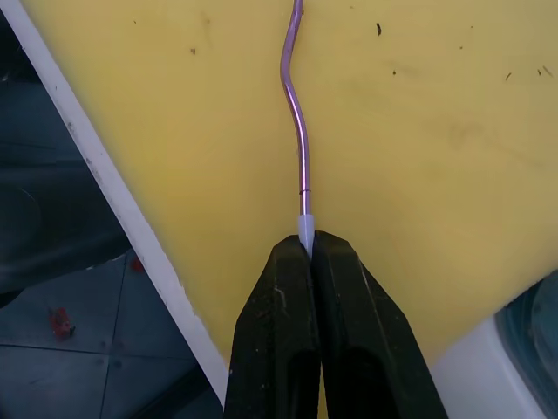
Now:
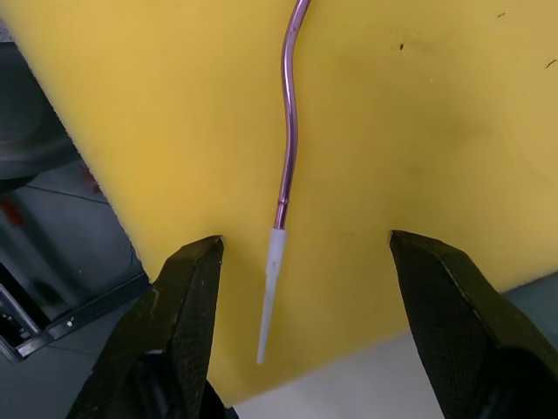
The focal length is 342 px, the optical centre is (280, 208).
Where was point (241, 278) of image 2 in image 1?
hidden
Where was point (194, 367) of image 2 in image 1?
on the gripper
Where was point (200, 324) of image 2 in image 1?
on the gripper
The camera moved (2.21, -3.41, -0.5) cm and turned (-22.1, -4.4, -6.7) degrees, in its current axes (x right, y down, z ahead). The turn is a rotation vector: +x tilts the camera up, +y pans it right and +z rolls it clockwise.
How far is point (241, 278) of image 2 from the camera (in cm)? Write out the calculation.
Same point in image 1: hidden, so can't triangulate
Depth by eye ≈ 10.5 cm
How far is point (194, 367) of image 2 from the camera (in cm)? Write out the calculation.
Same point in image 1: it moves with the camera, so can't triangulate
Depth by eye ≈ 7.2 cm
